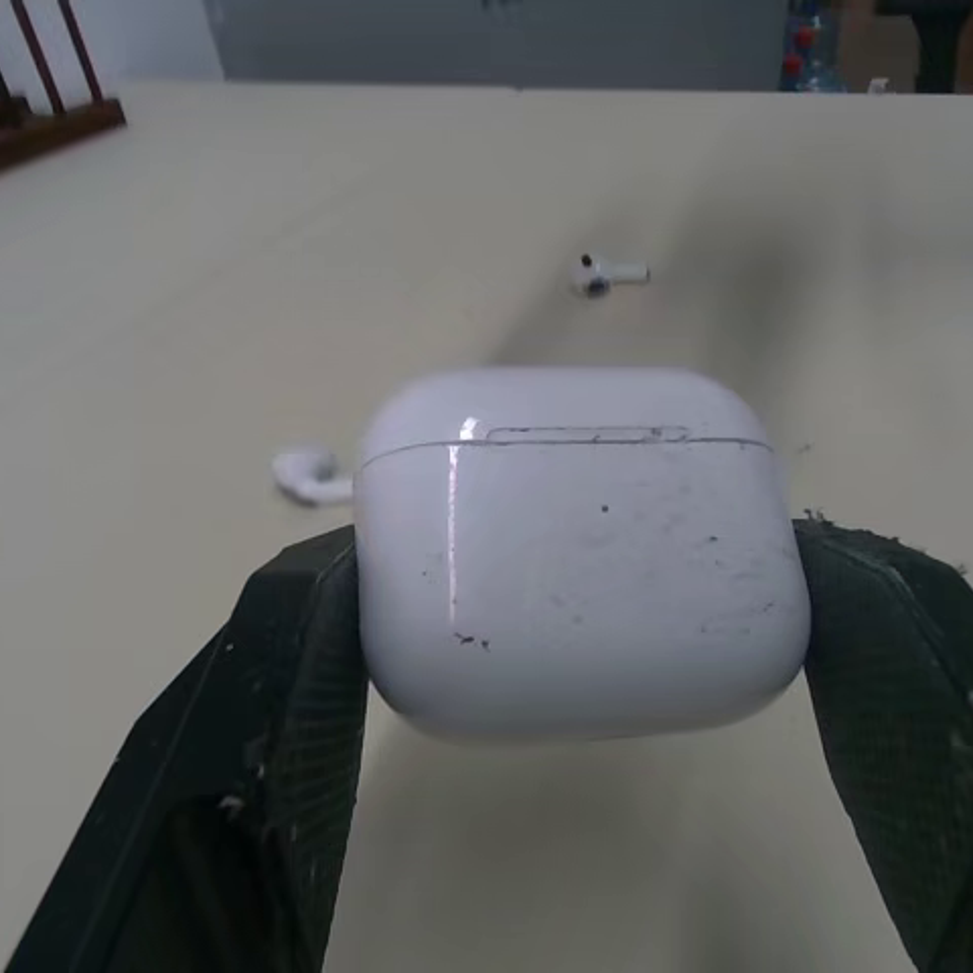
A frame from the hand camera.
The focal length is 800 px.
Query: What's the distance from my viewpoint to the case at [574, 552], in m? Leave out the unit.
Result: 0.081
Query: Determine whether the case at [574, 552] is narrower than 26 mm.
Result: no
